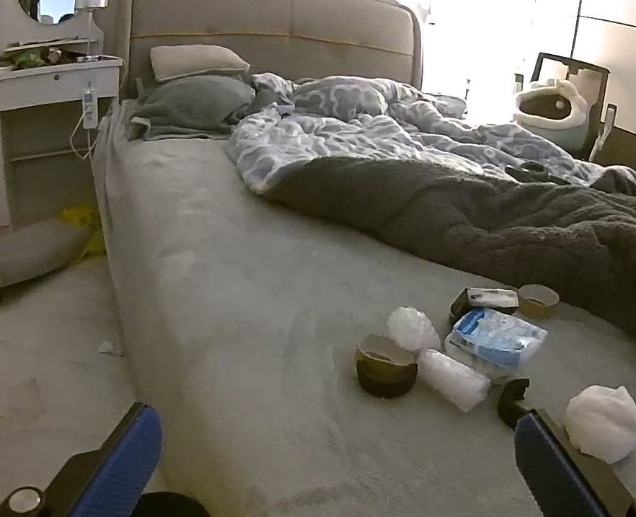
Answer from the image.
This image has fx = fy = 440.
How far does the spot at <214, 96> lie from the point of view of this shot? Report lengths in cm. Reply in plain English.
In camera coordinates, the spot at <214, 96> has a depth of 129.1 centimeters.
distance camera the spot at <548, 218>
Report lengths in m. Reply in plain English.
The camera is separated from the spot at <548, 218> by 0.610 meters.
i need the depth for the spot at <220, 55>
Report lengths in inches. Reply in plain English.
Relative to the camera, the spot at <220, 55> sits at a depth of 57.7 inches.
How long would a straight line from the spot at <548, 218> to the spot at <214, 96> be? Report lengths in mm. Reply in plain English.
A string stretched from the spot at <548, 218> to the spot at <214, 96> would measure 1052 millimeters.
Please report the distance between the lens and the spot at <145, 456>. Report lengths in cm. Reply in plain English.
The spot at <145, 456> appears at a camera distance of 9.5 centimeters.
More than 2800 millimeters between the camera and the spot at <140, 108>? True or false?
false
